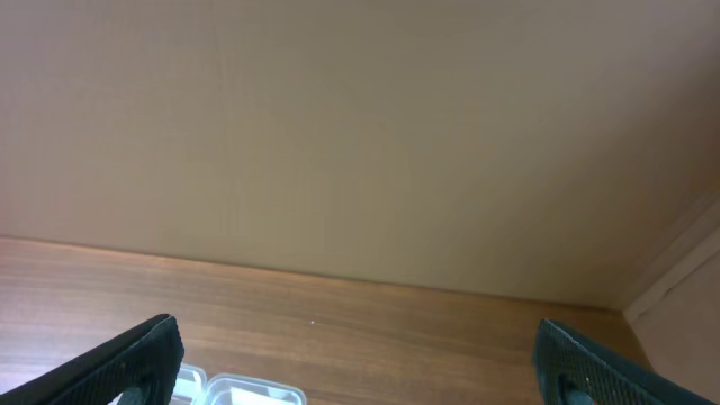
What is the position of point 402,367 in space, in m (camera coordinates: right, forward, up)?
(0.076, 0.609, -0.278)

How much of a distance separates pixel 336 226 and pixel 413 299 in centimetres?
21.8

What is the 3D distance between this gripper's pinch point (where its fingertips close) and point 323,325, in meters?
0.59

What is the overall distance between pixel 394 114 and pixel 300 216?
0.25 m

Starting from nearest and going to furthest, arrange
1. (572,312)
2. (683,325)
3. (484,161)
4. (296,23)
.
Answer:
(296,23), (484,161), (683,325), (572,312)

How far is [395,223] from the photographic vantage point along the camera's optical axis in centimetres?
62.6

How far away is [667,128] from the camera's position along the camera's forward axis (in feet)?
1.54

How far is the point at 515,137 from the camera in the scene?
1.632 feet

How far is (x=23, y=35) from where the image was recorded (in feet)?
1.53

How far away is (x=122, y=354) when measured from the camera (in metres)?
0.07

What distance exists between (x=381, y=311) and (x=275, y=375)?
219mm

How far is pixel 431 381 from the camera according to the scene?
59.3cm

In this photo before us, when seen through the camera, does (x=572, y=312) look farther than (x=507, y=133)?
Yes

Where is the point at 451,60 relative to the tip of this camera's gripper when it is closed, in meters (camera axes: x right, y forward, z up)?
(0.114, 0.340, 0.203)

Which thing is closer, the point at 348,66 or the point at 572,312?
the point at 348,66

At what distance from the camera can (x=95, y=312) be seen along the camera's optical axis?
636 mm

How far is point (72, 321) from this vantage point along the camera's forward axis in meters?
0.62

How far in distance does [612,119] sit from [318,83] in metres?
0.38

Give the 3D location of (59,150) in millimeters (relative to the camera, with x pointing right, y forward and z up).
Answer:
(-485, 589, 83)

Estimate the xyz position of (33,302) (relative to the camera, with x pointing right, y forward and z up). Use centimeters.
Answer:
(-57.3, 64.1, -17.9)

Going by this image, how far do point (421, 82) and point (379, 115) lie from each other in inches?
2.74

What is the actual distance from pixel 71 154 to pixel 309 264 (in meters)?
0.45

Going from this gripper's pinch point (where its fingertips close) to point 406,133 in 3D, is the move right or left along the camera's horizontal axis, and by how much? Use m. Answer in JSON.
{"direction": "right", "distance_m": 0.070}

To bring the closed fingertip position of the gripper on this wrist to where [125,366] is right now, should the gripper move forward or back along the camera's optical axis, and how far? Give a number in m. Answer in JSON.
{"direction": "back", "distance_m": 0.022}

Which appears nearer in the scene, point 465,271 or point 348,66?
point 348,66

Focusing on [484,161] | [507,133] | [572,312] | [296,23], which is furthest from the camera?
[572,312]

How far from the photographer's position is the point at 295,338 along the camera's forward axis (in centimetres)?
63.1
